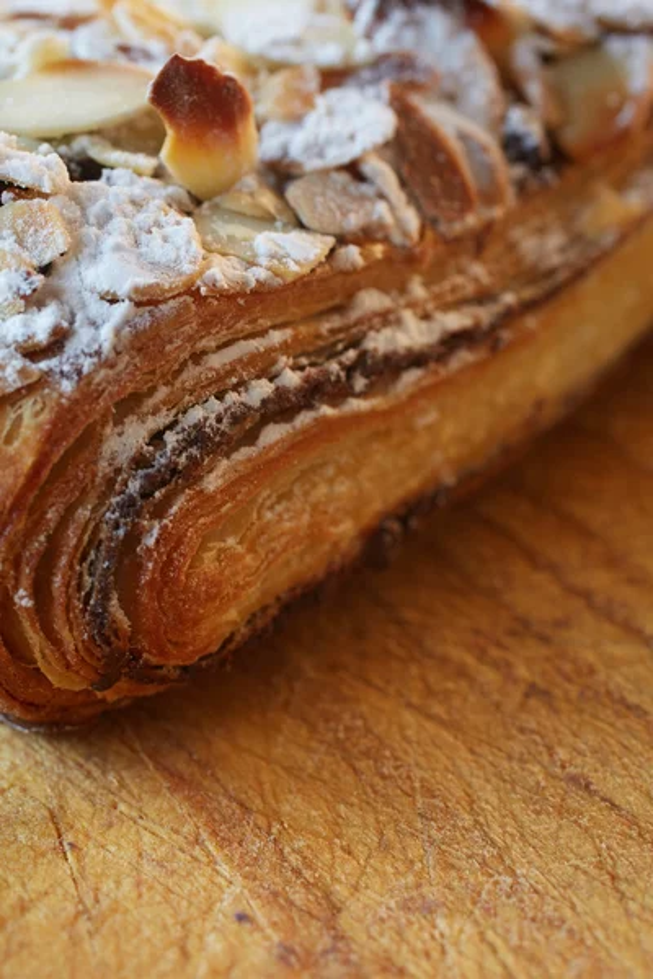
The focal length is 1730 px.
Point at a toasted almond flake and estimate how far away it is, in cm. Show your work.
Location: (420, 168)
Edges: (397, 87), (461, 232)
Span in pixels = √((461 − 397)² + (232 − 87)²) = 158 px
Real span ≈ 1.2 cm
Distance = focal length × real span ÷ span in pixels = 1730 × 1.2 ÷ 158 = 13.1 cm
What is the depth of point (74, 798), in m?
0.117
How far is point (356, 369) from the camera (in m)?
0.124
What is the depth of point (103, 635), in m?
0.115
